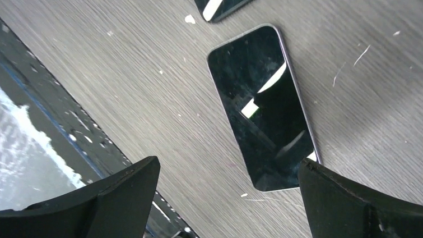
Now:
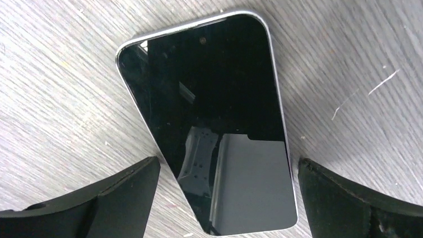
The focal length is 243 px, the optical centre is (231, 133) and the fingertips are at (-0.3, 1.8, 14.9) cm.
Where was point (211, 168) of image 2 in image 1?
[260, 124]
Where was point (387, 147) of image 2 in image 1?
[384, 106]
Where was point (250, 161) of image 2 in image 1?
[281, 120]
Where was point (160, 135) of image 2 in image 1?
[226, 103]
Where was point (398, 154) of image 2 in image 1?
[396, 112]
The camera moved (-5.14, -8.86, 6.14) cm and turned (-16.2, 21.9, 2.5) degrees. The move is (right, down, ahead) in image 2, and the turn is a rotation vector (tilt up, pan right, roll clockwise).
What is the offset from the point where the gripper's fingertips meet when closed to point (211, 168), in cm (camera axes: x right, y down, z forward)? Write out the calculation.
Match in image 1: (260, 124)
Lens distortion: small
Corrected for the turn = (260, 124) rotated by (16.2, -21.9, -2.5) degrees = (162, 51)
Disparity in y = 51 - 168 = -117 px
Pixels from centre = 51 - 133 = -82 px
Depth = (focal length × move down - pixels from centre × move ahead) / disparity = (243 × (-8.86) - (-82) × 6.14) / (-117) = (-2152.98 - (-503.48)) / (-117) = -1649.5 / (-117) = 14.1 cm
Right of the camera = (x - centre x) × depth / focal length = (211 - 231) × 14.1 / 243 = -1.2 cm
Down from the camera = (y - centre y) × depth / focal length = (168 - 133) × 14.1 / 243 = 2.0 cm
Offset = (right, down, depth) - fingertips = (-1.2, 2.0, 14.1) - (-0.3, 1.8, 14.9) = (-0.9, 0.2, -0.8) cm
Between the fingers? yes
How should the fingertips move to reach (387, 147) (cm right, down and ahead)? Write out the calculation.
Match in image 1: (384, 106)
Lens distortion: small
Corrected for the turn = (384, 106) rotated by (16.2, -21.9, -2.5) degrees = (278, 37)
Disparity in y = 37 - 147 = -110 px
Pixels from centre = 37 - 133 = -96 px
Depth = (focal length × move down - pixels from centre × move ahead) / disparity = (243 × (-8.86) - (-96) × 6.14) / (-110) = (-2152.98 - (-589.44)) / (-110) = -1563.54 / (-110) = 14.2 cm
Right of the camera = (x - centre x) × depth / focal length = (387 - 231) × 14.2 / 243 = 9.1 cm
Down from the camera = (y - centre y) × depth / focal length = (147 - 133) × 14.2 / 243 = 0.8 cm
Offset = (right, down, depth) - fingertips = (9.1, 0.8, 14.2) - (-0.3, 1.8, 14.9) = (9.4, -1.0, -0.7) cm
Between the fingers? no
